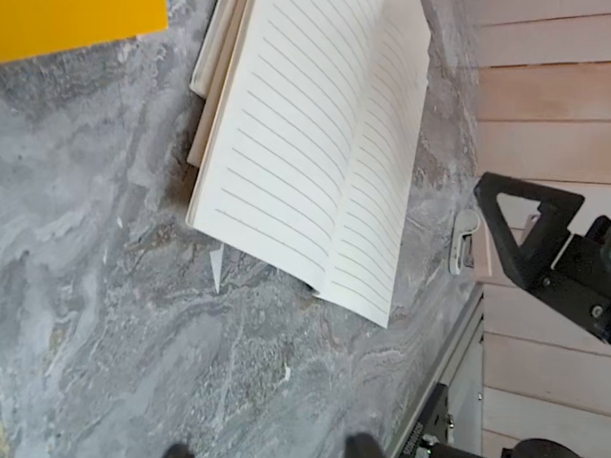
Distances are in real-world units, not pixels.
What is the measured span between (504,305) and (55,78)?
2.343ft

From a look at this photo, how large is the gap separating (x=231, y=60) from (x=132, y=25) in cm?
9.7

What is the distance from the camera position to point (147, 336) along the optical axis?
210mm

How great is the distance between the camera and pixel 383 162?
398mm

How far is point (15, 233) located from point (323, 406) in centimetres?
24.1

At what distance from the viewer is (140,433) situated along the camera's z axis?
21.2 cm

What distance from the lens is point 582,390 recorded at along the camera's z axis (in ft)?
2.486

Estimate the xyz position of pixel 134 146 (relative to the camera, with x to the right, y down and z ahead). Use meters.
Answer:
(-0.062, -0.028, 0.190)

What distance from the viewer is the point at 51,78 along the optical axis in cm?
15.7

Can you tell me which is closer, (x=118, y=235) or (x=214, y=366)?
(x=118, y=235)

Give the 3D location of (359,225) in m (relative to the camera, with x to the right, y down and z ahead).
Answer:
(0.034, -0.004, 0.369)

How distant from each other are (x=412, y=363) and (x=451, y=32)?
0.298 metres

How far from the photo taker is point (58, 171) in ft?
0.537

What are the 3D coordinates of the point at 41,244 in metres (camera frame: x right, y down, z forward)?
(-0.080, 0.004, 0.163)

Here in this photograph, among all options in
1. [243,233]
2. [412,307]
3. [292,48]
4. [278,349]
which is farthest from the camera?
[412,307]

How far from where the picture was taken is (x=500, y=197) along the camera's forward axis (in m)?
0.366

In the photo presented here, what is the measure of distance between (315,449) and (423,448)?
0.205 meters

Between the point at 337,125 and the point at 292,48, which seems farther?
the point at 337,125

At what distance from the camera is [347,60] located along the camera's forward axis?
0.298 metres

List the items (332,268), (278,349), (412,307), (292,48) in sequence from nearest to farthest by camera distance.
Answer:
(292,48) → (278,349) → (332,268) → (412,307)

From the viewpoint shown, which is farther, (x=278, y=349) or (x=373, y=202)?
(x=373, y=202)

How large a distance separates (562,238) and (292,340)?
18.7 cm

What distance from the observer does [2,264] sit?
15.2cm
